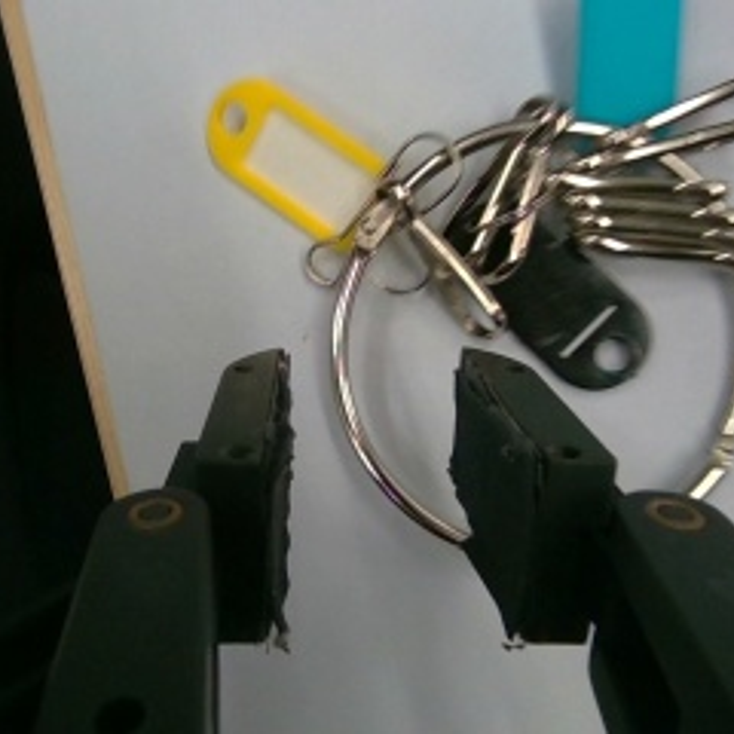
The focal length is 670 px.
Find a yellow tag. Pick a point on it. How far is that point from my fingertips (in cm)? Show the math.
Where the fingertips would meet: pixel (369, 405), depth ≈ 11.2 cm
Yellow tag: pixel (307, 163), depth ≈ 15.0 cm
Ahead = object depth - fingertip depth = 15.0 - 11.2 = 3.8 cm
Right of the fingertips ≈ -1.1 cm
Down from the fingertips ≈ -5.2 cm
Distance = √(ahead² + right² + down²) = √(3.8² + (-1.1)² + (-5.2)²) = 6.5 cm
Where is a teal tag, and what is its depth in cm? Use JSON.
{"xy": [631, 53], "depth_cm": 13.5}
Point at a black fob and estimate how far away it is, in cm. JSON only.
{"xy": [570, 313], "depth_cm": 13.8}
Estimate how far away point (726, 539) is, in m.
0.07
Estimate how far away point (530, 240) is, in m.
0.14
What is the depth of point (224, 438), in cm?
7.8
